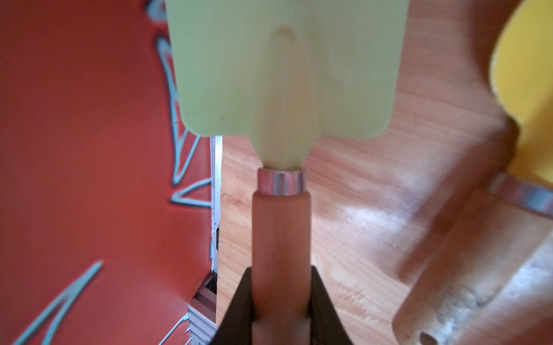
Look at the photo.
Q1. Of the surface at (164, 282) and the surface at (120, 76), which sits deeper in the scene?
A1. the surface at (164, 282)

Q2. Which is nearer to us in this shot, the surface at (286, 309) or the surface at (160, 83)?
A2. the surface at (286, 309)

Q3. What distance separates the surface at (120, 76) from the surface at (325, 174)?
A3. 0.128 meters

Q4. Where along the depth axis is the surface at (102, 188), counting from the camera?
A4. 0.120 meters

